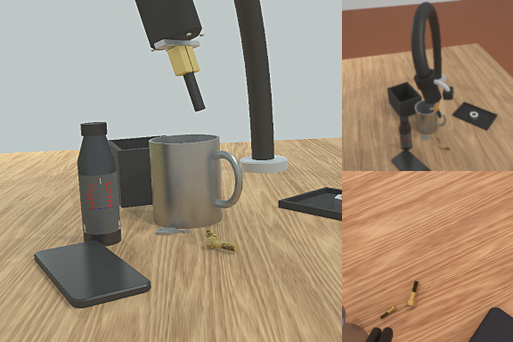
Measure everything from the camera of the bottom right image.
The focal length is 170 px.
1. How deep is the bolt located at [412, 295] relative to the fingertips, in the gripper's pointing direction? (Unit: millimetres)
141
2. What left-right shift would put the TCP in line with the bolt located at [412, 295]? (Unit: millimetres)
right: 7
